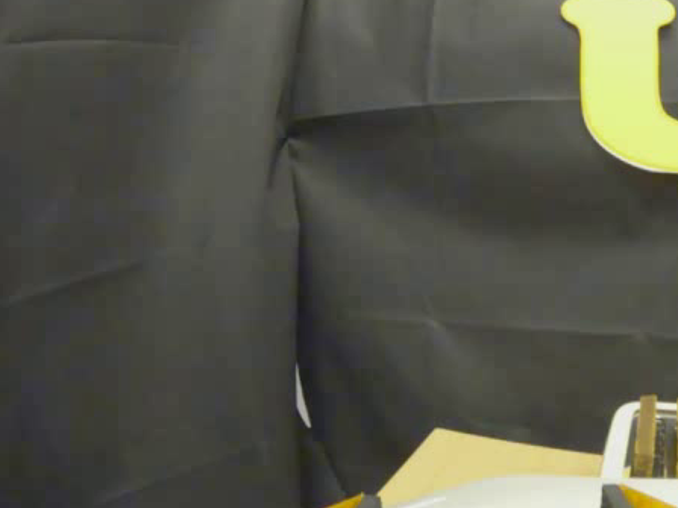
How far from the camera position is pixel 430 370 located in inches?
32.94

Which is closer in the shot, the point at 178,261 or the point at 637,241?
the point at 637,241

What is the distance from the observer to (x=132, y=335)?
0.727 metres

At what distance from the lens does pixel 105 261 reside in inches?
27.42

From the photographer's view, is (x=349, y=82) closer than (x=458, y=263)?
No

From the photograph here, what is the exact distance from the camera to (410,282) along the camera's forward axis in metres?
0.829

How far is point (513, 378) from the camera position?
75.1 centimetres

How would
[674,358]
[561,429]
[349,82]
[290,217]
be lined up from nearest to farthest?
1. [674,358]
2. [561,429]
3. [349,82]
4. [290,217]

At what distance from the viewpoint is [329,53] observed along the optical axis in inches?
35.17

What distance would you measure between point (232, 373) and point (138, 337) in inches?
8.12

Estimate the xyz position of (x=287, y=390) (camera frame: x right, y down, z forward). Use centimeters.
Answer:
(-11.6, 30.6, 94.9)

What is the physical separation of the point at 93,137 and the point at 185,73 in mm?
209

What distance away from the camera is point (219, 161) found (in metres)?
0.838

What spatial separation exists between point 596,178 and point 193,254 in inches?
26.08

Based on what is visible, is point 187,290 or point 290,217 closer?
point 187,290

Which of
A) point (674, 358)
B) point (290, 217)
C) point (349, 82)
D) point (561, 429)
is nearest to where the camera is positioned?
point (674, 358)

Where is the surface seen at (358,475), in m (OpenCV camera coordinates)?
(0.017, 0.565, 1.001)

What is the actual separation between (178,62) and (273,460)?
0.860 m

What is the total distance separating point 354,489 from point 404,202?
75.1cm

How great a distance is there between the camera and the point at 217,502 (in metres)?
0.802

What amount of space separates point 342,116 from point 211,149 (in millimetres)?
250

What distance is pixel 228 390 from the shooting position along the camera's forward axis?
0.852 metres

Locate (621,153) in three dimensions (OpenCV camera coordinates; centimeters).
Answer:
(39.5, -17.6, 60.2)
